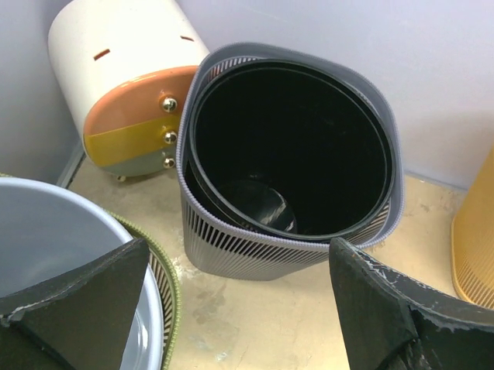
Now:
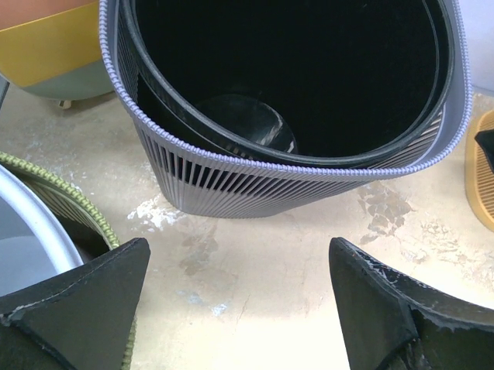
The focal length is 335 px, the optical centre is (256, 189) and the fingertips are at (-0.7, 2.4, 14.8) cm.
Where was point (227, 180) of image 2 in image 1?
[239, 245]
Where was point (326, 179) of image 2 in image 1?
[315, 249]
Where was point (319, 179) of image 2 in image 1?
[309, 249]
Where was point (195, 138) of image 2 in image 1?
[217, 211]
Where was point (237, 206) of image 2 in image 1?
[244, 267]
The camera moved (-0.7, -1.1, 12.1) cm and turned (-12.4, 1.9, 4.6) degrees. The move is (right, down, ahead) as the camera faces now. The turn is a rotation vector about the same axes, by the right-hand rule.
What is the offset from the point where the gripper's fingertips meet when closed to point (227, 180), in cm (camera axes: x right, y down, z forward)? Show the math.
Same point in image 1: (239, 245)
Lens distortion: small
Without the rotation = (239, 245) rotated by (12.4, -1.9, -4.6) degrees = (230, 174)
Parallax in y = 174 − 180 = -6 px, too small to triangulate
Depth ≈ 22.9 cm
Right of the camera = (x − centre x) × depth ÷ focal length = (227 − 256) × 22.9 ÷ 335 = -2.0 cm
Down from the camera = (y − centre y) × depth ÷ focal length = (180 − 189) × 22.9 ÷ 335 = -0.6 cm
Offset = (right, down, depth) − fingertips = (-2.0, -0.6, 22.9) − (-0.7, 2.4, 14.8) = (-1.3, -3.0, 8.1) cm
Between the fingers? no
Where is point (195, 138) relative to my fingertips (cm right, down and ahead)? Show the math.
Same point in image 1: (217, 211)
Lens distortion: small
Without the rotation = (217, 211) rotated by (12.4, -1.9, -4.6) degrees = (204, 142)
Parallax in x = 204 − 195 = 9 px, too small to triangulate
Depth ≈ 19.5 cm
Right of the camera = (x − centre x) × depth ÷ focal length = (195 − 256) × 19.5 ÷ 335 = -3.6 cm
Down from the camera = (y − centre y) × depth ÷ focal length = (138 − 189) × 19.5 ÷ 335 = -3.0 cm
Offset = (right, down, depth) − fingertips = (-3.6, -3.0, 19.5) − (-0.7, 2.4, 14.8) = (-2.9, -5.4, 4.7) cm
Between the fingers? no
